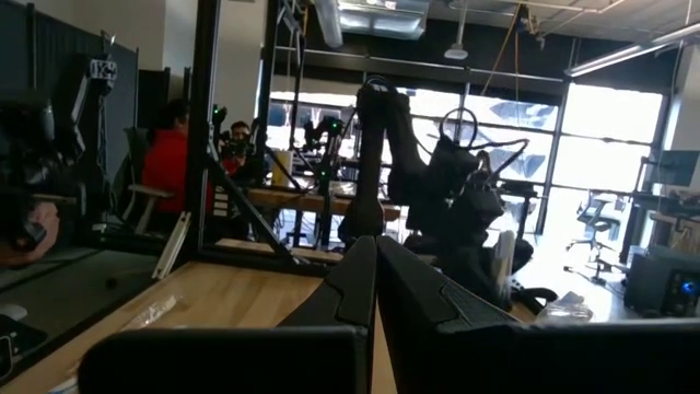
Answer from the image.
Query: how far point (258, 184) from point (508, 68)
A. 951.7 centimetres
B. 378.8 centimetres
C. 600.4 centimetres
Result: B. 378.8 centimetres
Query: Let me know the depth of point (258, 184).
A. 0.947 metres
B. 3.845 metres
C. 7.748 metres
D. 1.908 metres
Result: D. 1.908 metres
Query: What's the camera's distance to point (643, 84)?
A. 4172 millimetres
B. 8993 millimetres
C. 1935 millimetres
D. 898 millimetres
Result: A. 4172 millimetres
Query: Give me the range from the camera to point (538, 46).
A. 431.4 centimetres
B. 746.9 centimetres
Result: A. 431.4 centimetres
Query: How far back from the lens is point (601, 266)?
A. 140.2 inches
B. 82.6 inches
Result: A. 140.2 inches
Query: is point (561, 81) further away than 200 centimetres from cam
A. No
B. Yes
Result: B. Yes
